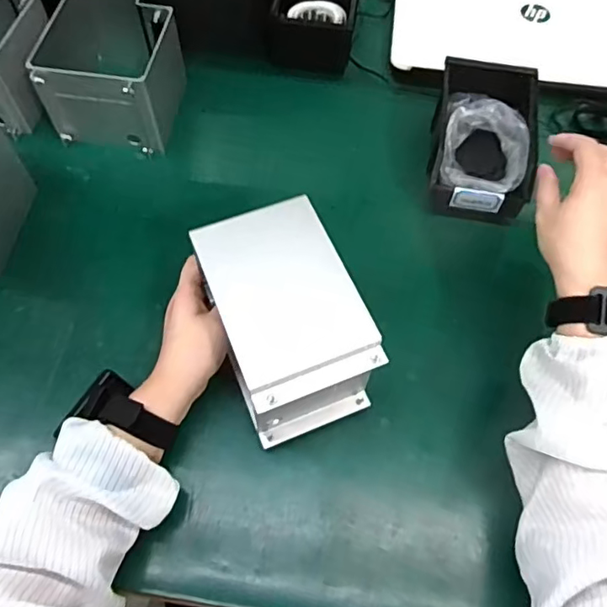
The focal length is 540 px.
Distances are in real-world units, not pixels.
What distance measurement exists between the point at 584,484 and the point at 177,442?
0.322 metres

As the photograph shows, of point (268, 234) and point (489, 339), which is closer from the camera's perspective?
point (268, 234)

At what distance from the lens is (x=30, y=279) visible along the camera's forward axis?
22.21 inches

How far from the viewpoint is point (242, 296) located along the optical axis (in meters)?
0.417

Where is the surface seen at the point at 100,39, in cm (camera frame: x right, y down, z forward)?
(-26.1, -34.0, 69.4)

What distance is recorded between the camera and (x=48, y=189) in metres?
0.622

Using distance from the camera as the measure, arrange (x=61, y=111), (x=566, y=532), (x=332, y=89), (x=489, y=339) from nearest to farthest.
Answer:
(x=566, y=532) < (x=489, y=339) < (x=61, y=111) < (x=332, y=89)

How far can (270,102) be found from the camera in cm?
69.9

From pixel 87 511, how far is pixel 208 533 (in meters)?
0.108

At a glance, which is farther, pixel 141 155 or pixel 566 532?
pixel 141 155

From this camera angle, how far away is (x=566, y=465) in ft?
1.292

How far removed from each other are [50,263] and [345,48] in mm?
447

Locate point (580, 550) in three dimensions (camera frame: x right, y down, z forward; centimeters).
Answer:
(18.4, 16.4, 36.5)

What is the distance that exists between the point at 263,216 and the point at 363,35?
0.423 metres

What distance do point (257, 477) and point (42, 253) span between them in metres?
0.332

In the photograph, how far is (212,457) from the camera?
0.475 m

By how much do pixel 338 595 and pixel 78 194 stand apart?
1.622 ft

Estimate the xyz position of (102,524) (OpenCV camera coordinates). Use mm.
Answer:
(-143, 157, 390)

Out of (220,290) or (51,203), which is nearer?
(220,290)

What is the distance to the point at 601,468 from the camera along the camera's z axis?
1.264 feet

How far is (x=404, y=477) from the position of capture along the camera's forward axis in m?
0.478

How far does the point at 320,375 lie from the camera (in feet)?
1.302

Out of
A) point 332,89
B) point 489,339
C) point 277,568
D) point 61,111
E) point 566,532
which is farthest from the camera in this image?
point 332,89
